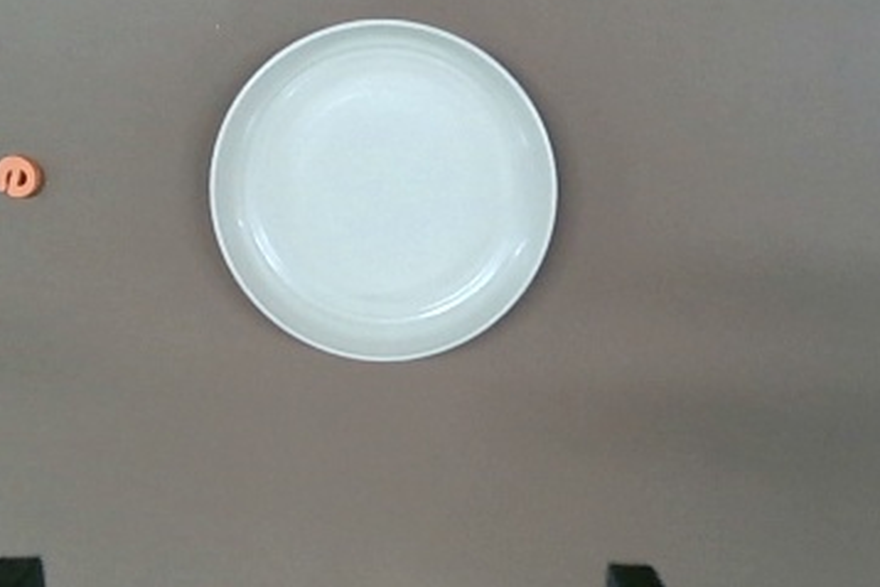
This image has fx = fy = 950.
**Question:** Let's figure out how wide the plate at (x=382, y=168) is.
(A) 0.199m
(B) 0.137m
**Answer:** A

